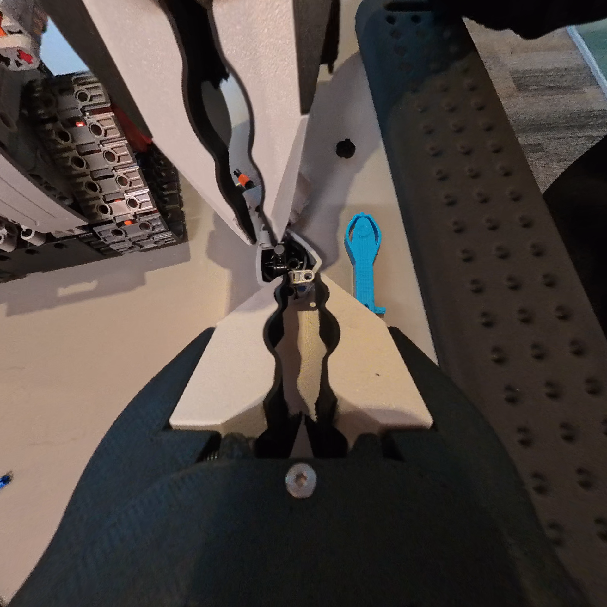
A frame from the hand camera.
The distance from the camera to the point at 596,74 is 134 cm.
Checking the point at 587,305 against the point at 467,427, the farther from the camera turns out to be the point at 587,305.
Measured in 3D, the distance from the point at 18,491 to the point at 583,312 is 35 cm.
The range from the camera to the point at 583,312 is 16 cm.
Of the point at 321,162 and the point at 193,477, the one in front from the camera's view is the point at 193,477.
